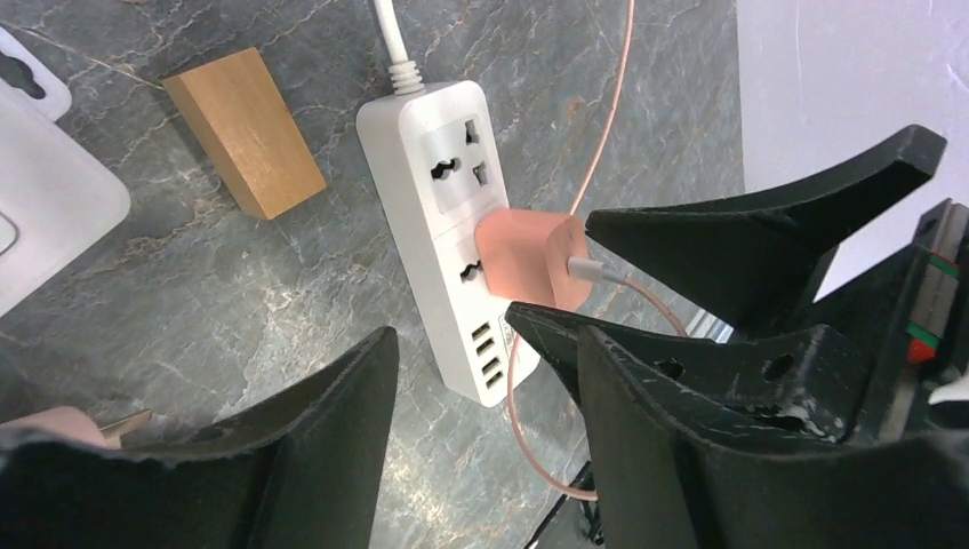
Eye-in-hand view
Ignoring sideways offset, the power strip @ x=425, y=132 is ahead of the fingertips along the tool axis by 0.09 meters.
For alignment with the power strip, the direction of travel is left.
